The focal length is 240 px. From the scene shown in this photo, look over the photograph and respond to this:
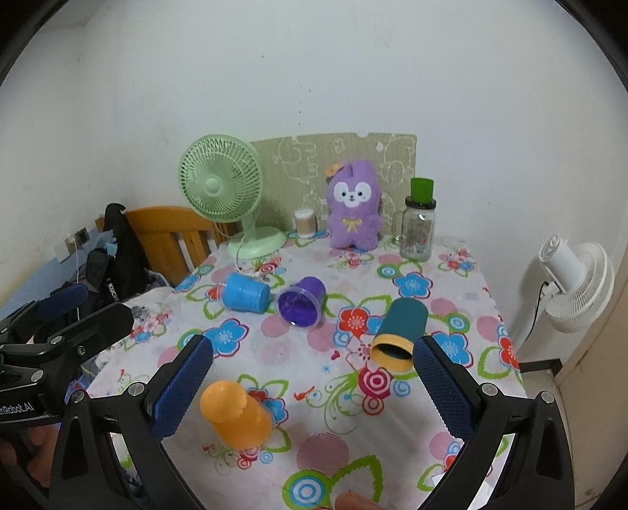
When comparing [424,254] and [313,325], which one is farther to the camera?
[424,254]

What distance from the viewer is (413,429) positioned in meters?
0.221

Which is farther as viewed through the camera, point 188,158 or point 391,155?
point 391,155

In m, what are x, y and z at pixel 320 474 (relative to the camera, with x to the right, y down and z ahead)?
(0.010, 0.223, 0.191)

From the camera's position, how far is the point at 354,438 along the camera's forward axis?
225mm

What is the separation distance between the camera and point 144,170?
73.9cm

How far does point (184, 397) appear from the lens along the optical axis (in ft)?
0.242

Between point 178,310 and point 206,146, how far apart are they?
35.6 cm

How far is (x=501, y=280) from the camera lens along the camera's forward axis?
0.623 m

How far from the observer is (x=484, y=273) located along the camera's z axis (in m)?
0.630

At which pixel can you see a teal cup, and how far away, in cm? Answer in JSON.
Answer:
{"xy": [397, 334], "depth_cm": 28.7}

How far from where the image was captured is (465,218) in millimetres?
570

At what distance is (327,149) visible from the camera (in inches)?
22.89

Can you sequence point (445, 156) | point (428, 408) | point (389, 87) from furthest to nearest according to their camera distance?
point (445, 156) → point (389, 87) → point (428, 408)

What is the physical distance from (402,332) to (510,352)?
0.209 metres

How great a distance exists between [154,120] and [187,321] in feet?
2.455

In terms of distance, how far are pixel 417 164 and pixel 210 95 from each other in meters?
0.634

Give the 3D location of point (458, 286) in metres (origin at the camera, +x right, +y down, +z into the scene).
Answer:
(0.303, 0.036, 0.433)
